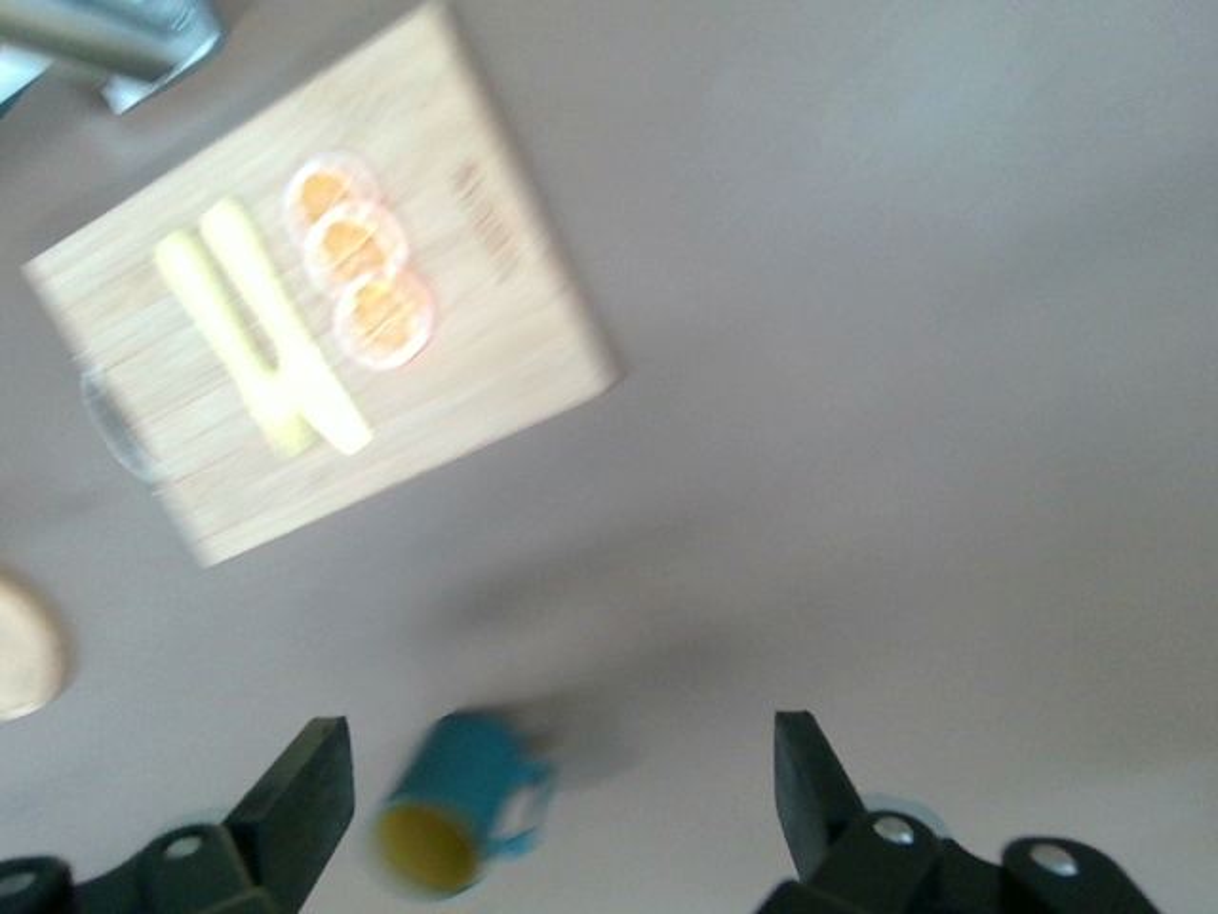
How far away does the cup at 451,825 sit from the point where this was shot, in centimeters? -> around 48.3 centimeters
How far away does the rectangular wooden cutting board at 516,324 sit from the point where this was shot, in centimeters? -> around 45.0 centimeters
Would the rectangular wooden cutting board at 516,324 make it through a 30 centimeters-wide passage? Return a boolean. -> true
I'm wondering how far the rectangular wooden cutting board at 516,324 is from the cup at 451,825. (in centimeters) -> around 32.9 centimeters
